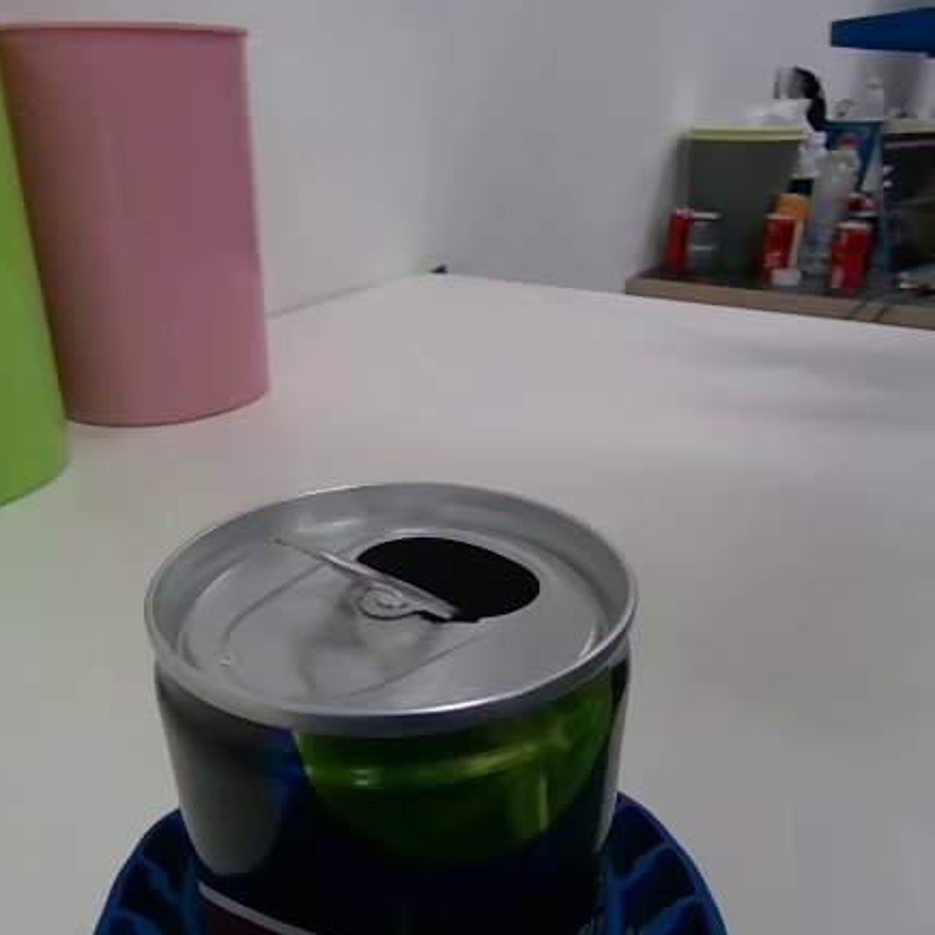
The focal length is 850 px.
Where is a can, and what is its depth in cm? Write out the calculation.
Location: (850, 250)
Edge pixels: (844, 288), (854, 222)
Apparent span = sqrt((854 - 844)^2 + (288 - 222)^2) = 67 px
Actual span ≈ 10.6 cm
Depth = focal length * actual span / apparent span = 850 * 10.6 / 67 = 134.5 cm
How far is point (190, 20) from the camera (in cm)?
63.1
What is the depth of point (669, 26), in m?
1.339
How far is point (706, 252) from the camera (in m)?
1.542
